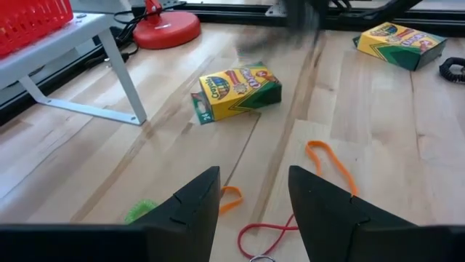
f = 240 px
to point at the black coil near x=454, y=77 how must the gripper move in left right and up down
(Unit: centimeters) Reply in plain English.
Needs 28.5 centimeters to the right and 1.9 centimeters up to point at the black coil near x=454, y=77.
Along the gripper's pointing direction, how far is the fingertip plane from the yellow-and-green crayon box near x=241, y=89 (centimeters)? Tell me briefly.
About 21.0 centimeters along the axis.
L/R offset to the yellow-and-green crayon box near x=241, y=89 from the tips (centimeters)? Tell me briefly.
Estimate: 0.2 centimeters to the left.
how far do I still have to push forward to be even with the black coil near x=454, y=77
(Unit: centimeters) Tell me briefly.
22.5 centimeters ahead.
